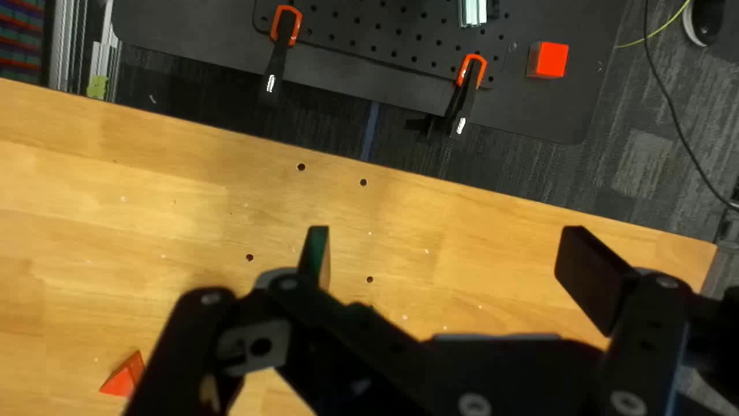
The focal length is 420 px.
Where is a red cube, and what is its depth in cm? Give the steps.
Location: (548, 59)
Edge pixels: (528, 57), (567, 63)
Span in pixels = √((567 - 528)² + (63 - 57)²) = 39 px
Physical span ≈ 5.0 cm
Distance from the camera = focal length · physical span / span in pixels = 420 · 5.0 / 39 = 53.8 cm
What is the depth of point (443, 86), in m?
0.546
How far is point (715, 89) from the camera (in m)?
1.437
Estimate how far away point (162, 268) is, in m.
0.538
